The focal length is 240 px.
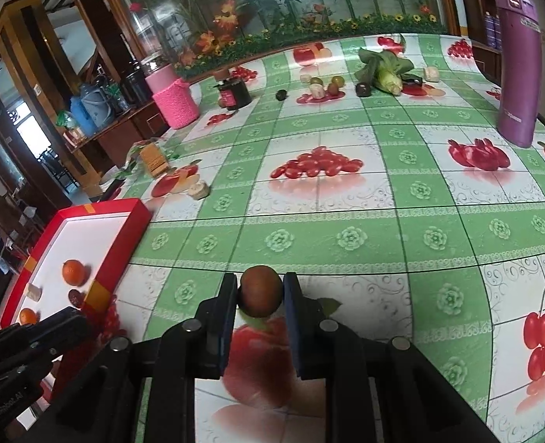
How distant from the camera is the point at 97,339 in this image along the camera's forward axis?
0.17 meters

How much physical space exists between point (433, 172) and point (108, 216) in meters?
0.41

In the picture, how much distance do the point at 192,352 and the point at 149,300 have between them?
0.14 meters

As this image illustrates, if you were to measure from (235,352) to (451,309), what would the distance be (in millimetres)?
141

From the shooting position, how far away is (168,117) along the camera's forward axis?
0.46m

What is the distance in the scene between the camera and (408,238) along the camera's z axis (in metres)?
0.16

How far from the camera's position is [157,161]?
36.0cm

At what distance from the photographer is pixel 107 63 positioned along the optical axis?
3.325ft

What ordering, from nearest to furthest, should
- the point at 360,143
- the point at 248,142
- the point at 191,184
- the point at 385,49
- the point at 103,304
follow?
1. the point at 103,304
2. the point at 360,143
3. the point at 191,184
4. the point at 248,142
5. the point at 385,49

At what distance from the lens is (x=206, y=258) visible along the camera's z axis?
0.20 m

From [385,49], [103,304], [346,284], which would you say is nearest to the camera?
[346,284]

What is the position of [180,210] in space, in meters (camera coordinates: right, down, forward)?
(-0.105, -0.013, 0.263)

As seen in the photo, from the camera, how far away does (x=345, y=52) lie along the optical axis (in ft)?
1.41

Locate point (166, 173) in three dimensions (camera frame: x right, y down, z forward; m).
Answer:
(-0.164, -0.075, 0.344)

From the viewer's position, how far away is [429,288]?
0.13m

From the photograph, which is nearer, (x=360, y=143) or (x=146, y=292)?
(x=146, y=292)

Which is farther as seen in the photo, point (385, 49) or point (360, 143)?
point (385, 49)

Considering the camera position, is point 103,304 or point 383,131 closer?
point 103,304

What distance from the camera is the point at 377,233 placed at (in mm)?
169

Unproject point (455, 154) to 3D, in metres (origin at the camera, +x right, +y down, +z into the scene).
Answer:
(0.198, -0.070, 0.195)

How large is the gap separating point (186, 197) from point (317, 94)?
0.27 metres

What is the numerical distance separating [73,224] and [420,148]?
20.75 inches

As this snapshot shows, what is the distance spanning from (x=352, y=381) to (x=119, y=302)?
0.737 ft
